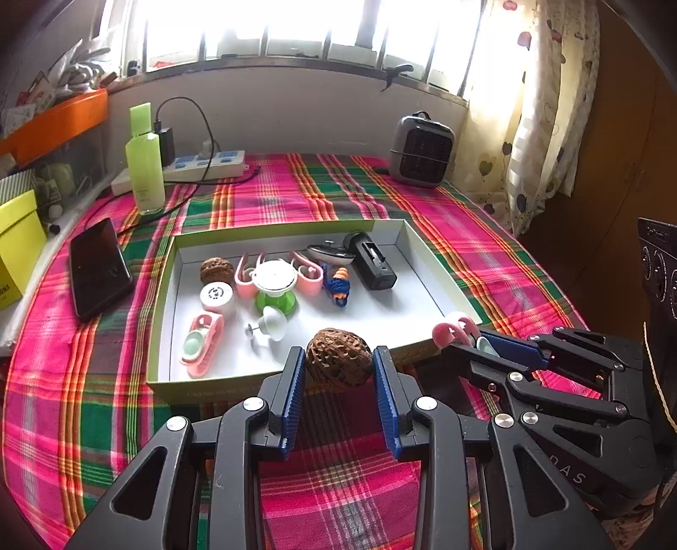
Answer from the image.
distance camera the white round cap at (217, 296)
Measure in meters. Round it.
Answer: That's 0.18 meters.
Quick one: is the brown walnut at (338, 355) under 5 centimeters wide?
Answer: Yes
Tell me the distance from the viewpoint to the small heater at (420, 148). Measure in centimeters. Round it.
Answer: Estimated at 40 centimeters.
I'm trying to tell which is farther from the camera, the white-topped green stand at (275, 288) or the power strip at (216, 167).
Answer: It would be the power strip.
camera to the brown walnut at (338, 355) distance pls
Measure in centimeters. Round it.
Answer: The depth is 11 centimeters.
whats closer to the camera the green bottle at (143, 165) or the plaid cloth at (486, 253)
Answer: Going with the green bottle.
